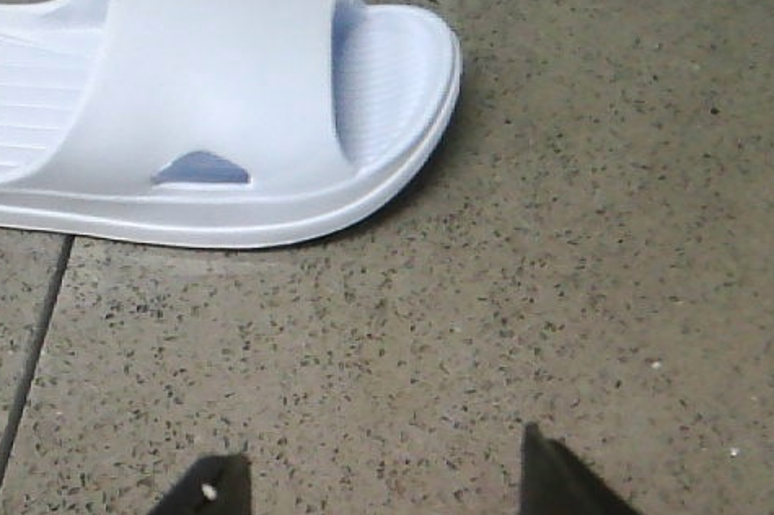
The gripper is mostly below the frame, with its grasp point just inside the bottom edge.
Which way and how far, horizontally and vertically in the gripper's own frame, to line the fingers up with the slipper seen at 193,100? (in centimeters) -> Move the gripper 5.9 cm left and 3.8 cm up.
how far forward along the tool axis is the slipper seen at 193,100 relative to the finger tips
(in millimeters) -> Around 159 mm forward.
